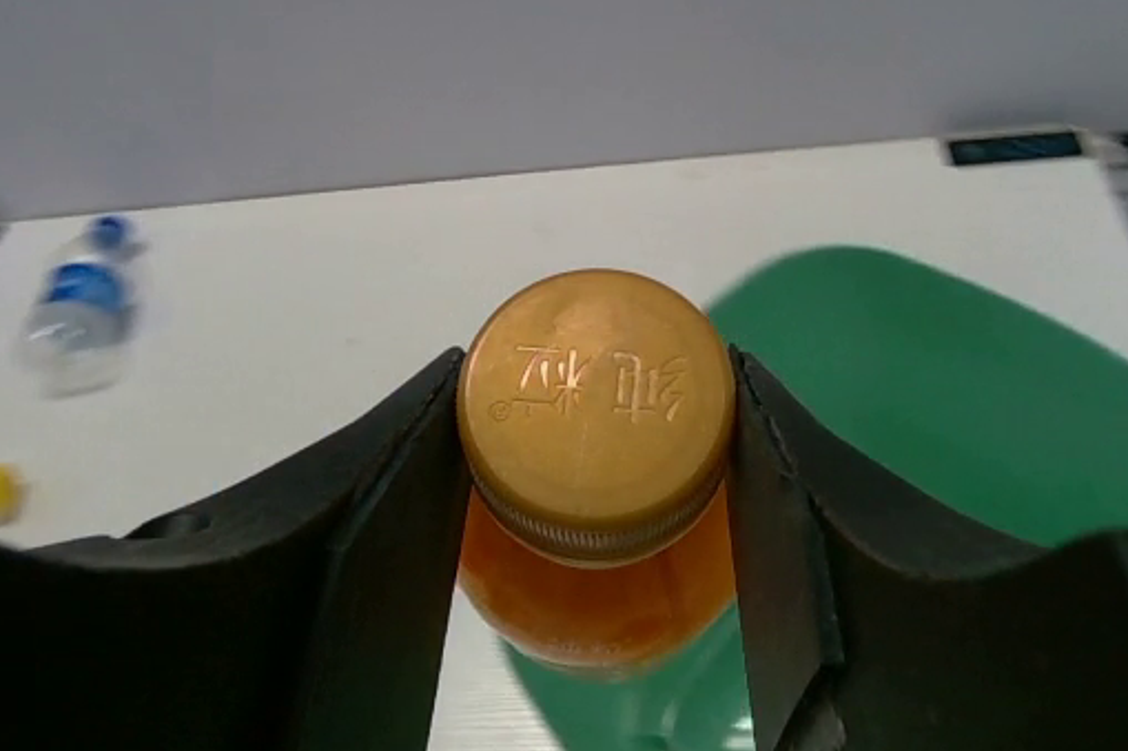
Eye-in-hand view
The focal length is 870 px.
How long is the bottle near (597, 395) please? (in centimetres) roughly 6.6 cm
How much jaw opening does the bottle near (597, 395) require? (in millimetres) roughly 34 mm
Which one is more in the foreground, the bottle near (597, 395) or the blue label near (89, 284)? the bottle
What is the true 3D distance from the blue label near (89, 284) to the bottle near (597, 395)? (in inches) roughly 28.0 in
